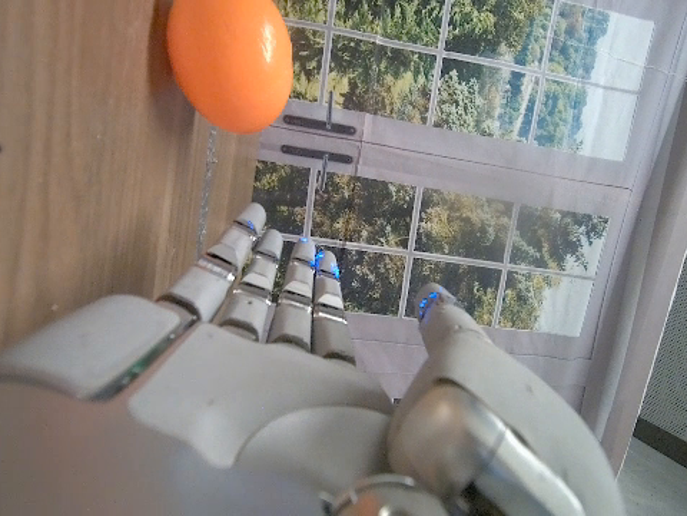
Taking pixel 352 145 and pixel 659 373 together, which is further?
pixel 659 373

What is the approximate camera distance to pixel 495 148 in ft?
2.039

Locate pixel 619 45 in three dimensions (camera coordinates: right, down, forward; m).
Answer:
(0.519, -0.369, 0.624)

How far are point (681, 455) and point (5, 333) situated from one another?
1.827 m

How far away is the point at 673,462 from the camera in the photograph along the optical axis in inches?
46.22

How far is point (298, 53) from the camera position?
22.12 inches

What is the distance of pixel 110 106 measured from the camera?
5.95 inches

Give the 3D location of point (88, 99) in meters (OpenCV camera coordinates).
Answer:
(-0.108, -0.061, 0.135)

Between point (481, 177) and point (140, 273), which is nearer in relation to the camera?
point (140, 273)

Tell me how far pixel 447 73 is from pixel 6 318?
2.168ft

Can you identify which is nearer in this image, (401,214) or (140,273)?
(140,273)

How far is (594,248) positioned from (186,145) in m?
0.767

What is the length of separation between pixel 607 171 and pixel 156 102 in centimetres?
78.8

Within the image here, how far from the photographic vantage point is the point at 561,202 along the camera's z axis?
0.650 meters

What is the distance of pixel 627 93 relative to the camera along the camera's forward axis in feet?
2.088

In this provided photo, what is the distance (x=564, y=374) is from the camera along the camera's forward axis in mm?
701

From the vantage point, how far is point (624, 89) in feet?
2.083

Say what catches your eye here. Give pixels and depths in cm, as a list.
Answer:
- orange (228, 60): 18.1 cm
